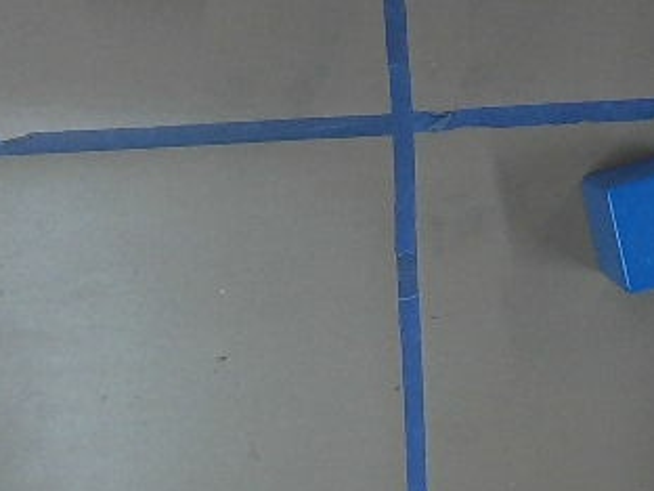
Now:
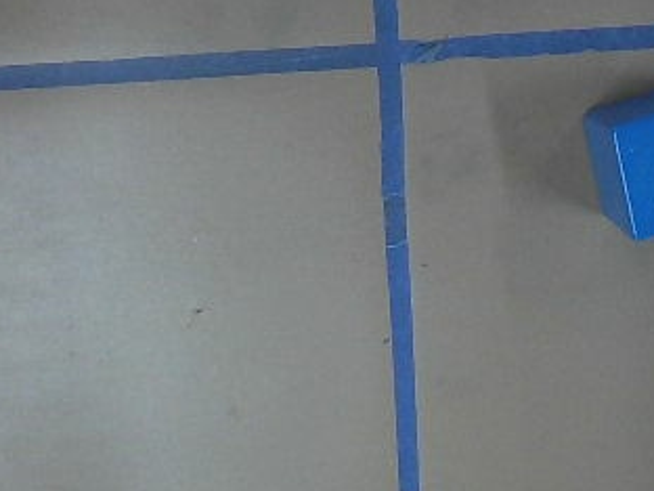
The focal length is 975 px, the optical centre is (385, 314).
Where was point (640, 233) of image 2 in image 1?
[633, 287]
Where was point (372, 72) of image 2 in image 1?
[387, 139]
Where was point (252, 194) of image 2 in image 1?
[276, 250]
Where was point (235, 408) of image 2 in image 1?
[256, 451]
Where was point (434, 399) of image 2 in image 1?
[443, 445]
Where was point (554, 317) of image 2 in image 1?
[556, 368]
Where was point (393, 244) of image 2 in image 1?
[405, 297]
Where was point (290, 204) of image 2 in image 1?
[310, 260]
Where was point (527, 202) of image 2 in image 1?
[530, 259]
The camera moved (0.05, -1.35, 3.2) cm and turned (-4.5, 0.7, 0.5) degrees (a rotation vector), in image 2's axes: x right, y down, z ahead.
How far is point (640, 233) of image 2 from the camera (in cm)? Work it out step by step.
Match in image 1: (633, 287)
Lens distortion: small
Corrected for the turn = (633, 287) rotated by (4.5, -0.7, -0.5) degrees = (621, 208)
Shift in y = 208 − 233 = -25 px
Pixels from centre = 208 − 314 = -106 px
Depth = (focal length × move down − pixels from centre × move ahead) / shift = (975 × (-1.35) − (-106) × 3.2) / (-25) = (-1316.25 − (-339.2)) / (-25) = -977.05 / (-25) = 39.1 cm
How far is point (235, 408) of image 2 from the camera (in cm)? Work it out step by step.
Match in image 1: (256, 451)
Lens distortion: small
Corrected for the turn = (256, 451) rotated by (4.5, -0.7, -0.5) degrees = (246, 375)
Shift in y = 375 − 408 = -33 px
Pixels from centre = 375 − 314 = 61 px
Depth = (focal length × move down − pixels from centre × move ahead) / shift = (975 × (-1.35) − 61 × 3.2) / (-33) = (-1316.25 − 195.2) / (-33) = -1511.45 / (-33) = 45.8 cm
